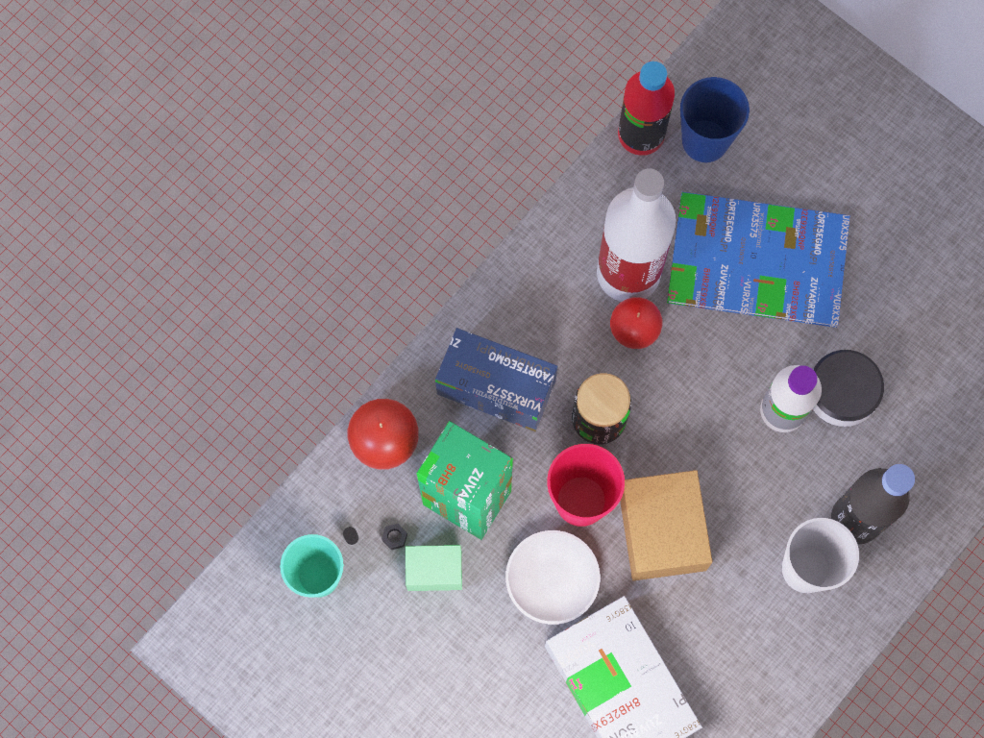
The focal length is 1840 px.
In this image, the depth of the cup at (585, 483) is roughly 2.11 metres.
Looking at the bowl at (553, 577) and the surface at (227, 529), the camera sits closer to the bowl at (553, 577).
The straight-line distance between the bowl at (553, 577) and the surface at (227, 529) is 0.95 metres.
